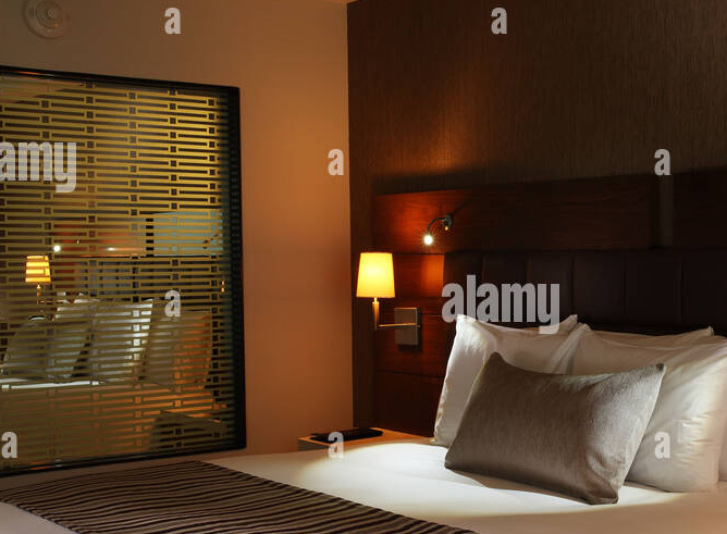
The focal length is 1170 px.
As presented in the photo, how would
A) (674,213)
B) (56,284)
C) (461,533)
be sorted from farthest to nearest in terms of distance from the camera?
(56,284) > (674,213) > (461,533)

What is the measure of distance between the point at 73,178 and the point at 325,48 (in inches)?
50.8

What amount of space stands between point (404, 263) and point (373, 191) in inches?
18.7

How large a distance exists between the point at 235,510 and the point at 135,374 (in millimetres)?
1927

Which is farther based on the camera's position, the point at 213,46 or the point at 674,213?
the point at 213,46

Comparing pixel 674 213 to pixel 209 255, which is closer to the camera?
pixel 674 213

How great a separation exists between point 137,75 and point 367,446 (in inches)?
70.5

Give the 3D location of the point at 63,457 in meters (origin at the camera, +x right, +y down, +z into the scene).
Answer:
(-1.14, 0.74, 4.63)

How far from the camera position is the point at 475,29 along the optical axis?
15.1 ft

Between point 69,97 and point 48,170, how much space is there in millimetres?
289

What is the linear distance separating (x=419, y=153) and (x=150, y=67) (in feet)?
3.64

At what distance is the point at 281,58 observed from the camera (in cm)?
516

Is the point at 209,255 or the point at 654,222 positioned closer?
the point at 654,222

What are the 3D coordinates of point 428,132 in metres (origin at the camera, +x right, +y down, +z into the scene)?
(0.27, -0.55, 4.85)

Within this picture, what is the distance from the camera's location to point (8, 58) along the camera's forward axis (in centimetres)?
450

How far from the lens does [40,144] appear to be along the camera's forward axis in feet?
15.0

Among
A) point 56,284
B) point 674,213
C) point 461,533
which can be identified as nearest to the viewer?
point 461,533

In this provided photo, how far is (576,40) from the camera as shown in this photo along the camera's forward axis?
416cm

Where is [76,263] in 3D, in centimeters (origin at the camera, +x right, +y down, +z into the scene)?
(-108, -1, 465)

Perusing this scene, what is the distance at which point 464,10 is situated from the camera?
4.66 metres

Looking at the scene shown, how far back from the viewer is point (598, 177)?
401 cm

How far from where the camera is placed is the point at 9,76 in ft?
14.8

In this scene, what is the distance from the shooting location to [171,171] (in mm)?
4915
